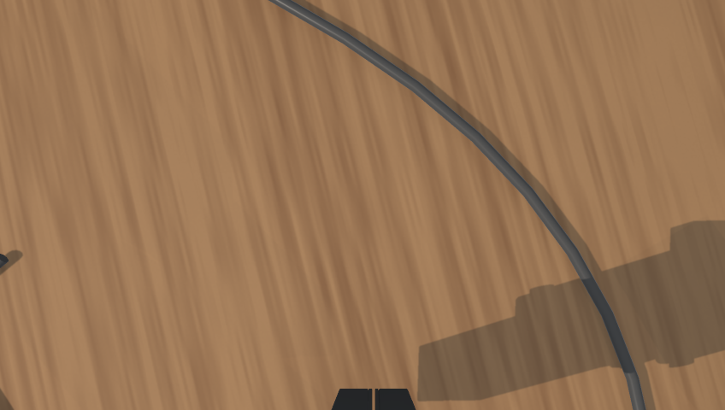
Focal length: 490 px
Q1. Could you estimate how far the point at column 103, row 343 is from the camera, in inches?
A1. About 6.4 inches.

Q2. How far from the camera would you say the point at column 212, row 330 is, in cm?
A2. About 16.2 centimeters.

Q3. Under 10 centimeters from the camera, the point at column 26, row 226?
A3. No.

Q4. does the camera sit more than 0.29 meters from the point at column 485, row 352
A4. No.

